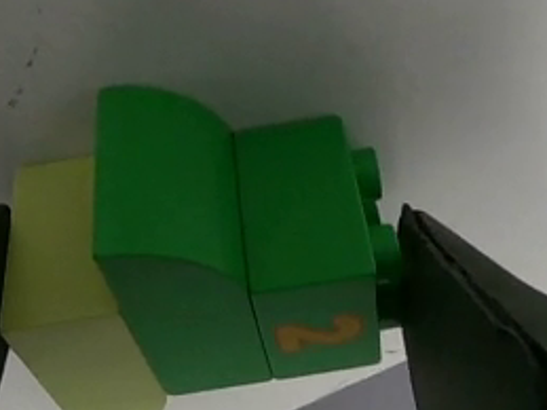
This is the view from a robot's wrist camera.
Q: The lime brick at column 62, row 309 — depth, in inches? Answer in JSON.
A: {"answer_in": 5.0}
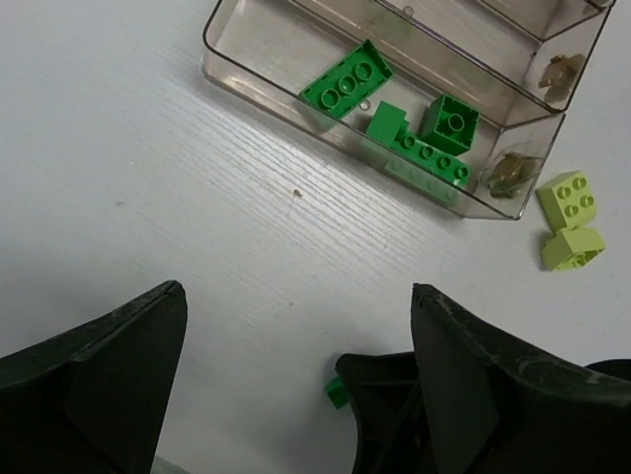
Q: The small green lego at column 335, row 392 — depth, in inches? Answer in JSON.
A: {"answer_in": 13.5}
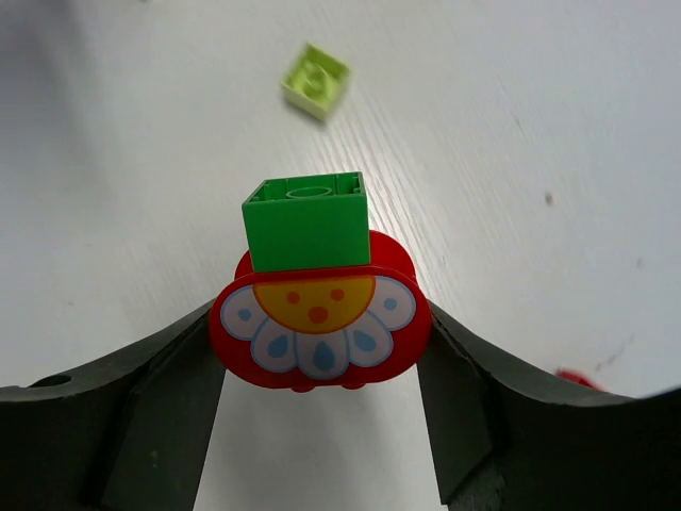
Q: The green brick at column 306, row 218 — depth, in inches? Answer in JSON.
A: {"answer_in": 4.2}
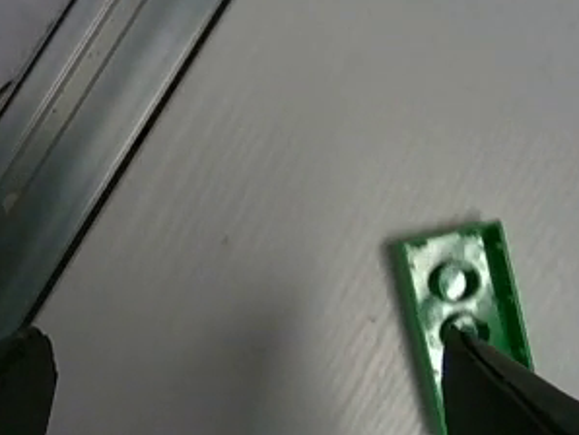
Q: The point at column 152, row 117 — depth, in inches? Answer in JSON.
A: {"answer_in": 9.4}
